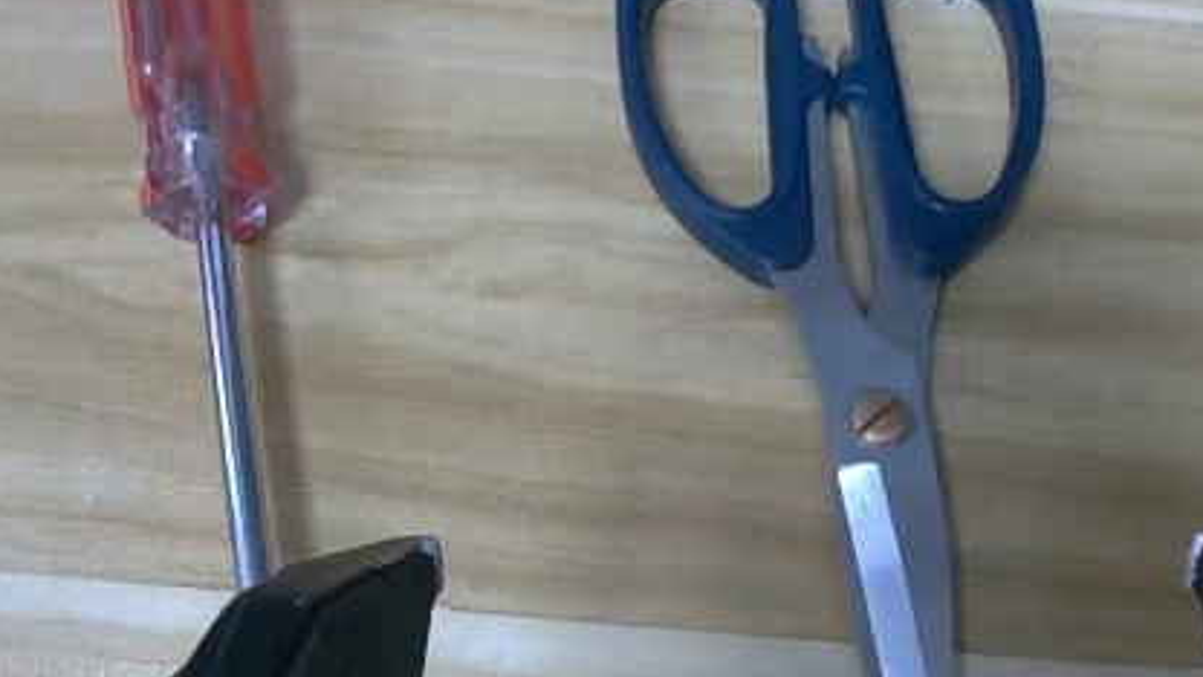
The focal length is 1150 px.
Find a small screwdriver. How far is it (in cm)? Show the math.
Pixel: (192, 79)
Edges: (147, 213), (268, 200)
Span in pixels = √((268 - 147)² + (213 - 200)²) = 122 px
Physical span ≈ 1.9 cm
Depth = focal length × physical span / span in pixels = 1150 × 1.9 / 122 = 17.9 cm
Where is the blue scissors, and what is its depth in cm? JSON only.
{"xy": [776, 241], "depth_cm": 19.0}
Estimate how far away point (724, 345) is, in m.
0.194
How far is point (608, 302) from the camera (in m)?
0.196
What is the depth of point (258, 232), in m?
0.197
